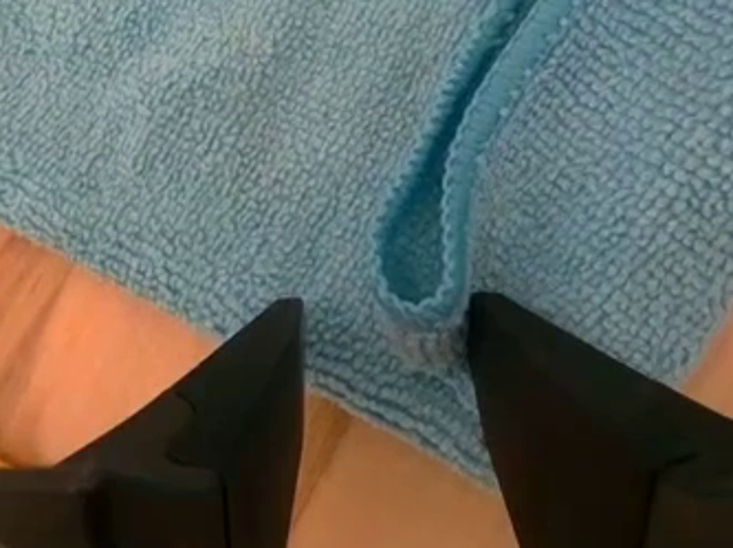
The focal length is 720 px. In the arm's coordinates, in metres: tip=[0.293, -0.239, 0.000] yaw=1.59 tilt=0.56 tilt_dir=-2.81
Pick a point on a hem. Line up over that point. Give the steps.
Hem: at (461, 196)
Going straight down, the gripper lands at: (384, 326)
Offset right in the picture ≈ 0.012 m
Offset up in the picture ≈ 0.021 m
Picture right, in the arm's axes = (cos(yaw), sin(yaw)) = (cos(1.59), sin(1.59)) = (-0.019, 1.000)
Picture up, in the arm's axes = (-sin(yaw), cos(yaw)) = (-1.000, -0.019)
Move = offset right × picture right + offset up × picture up = 0.012 × (-0.019, 1.000) + 0.021 × (-1.000, -0.019) = (-0.021, 0.012) m
Target = tip + move = (0.293, -0.239) + (-0.021, 0.012) = (0.272, -0.227) m
Length of the move = √((-0.021)² + 0.012²) = 0.024 m
Lined up before moving (within 0.02 m)? 0.024 ≥ 0.02, so no
